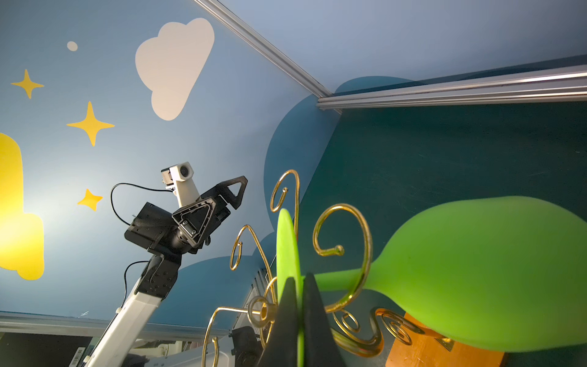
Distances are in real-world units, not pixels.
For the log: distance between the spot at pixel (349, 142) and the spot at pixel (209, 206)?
51.4 cm
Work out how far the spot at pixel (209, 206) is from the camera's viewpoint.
34.1 cm
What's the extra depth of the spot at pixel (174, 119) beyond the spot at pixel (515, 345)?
55.5 cm
